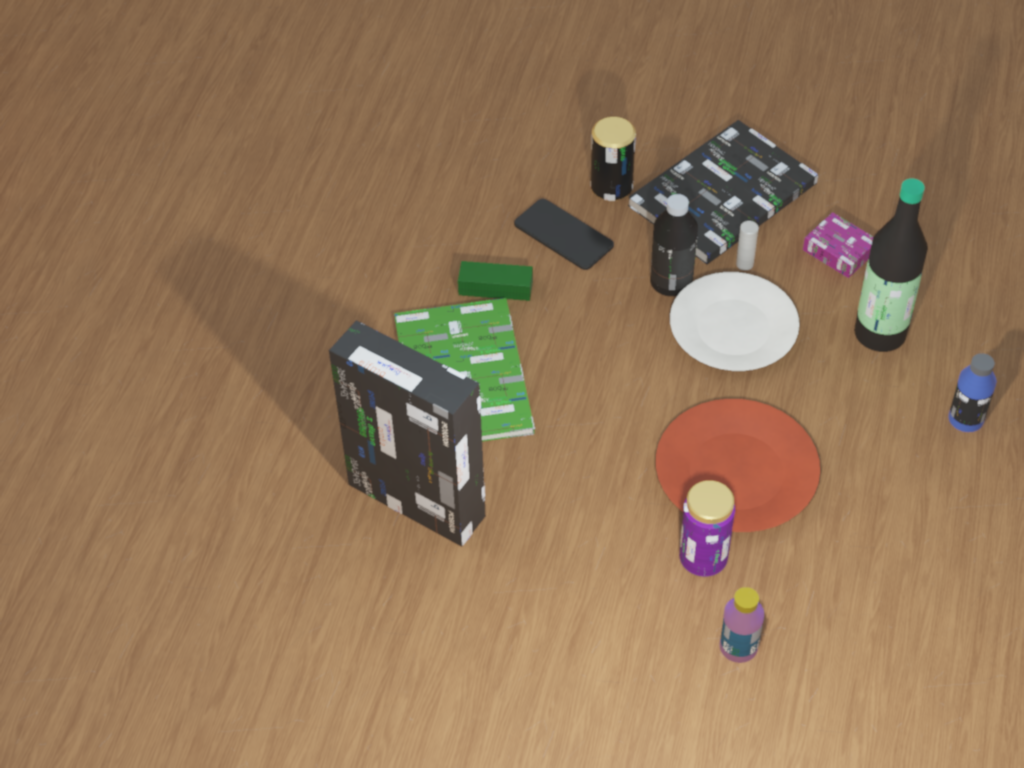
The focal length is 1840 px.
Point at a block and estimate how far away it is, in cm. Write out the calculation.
Location: (495, 280)
Endpoints: (458, 278), (532, 283)
Span in pixels = √((532 − 458)² + (283 − 278)²) = 74 px
Physical span ≈ 10.9 cm
Distance from the camera = focal length × physical span / span in pixels = 1840 × 10.9 / 74 = 271.0 cm
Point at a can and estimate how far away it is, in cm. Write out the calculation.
Location: (612, 158)
Endpoints: (610, 200), (614, 117)
Span in pixels = √((614 − 610)² + (200 − 117)²) = 83 px
Physical span ≈ 13.1 cm
Distance from the camera = focal length × physical span / span in pixels = 1840 × 13.1 / 83 = 290.4 cm
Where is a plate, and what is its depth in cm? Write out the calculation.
Location: (734, 321)
Endpoints: (670, 321), (798, 321)
Span in pixels = 798 − 670 = 128 px
Physical span ≈ 18.5 cm
Distance from the camera = focal length × physical span / span in pixels = 1840 × 18.5 / 128 = 265.9 cm
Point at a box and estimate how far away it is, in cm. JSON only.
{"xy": [410, 431], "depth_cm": 230.7}
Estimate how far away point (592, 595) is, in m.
2.400
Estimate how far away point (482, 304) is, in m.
2.693
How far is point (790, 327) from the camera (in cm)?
265.4
